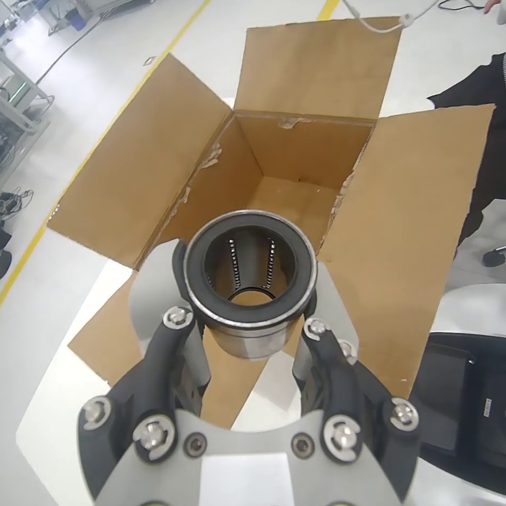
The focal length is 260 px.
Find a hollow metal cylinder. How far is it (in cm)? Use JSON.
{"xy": [250, 263], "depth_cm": 13.6}
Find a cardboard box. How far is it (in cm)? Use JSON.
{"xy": [378, 194], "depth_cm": 25.7}
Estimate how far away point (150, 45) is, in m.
2.600
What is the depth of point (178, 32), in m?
2.503
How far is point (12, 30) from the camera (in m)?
4.133
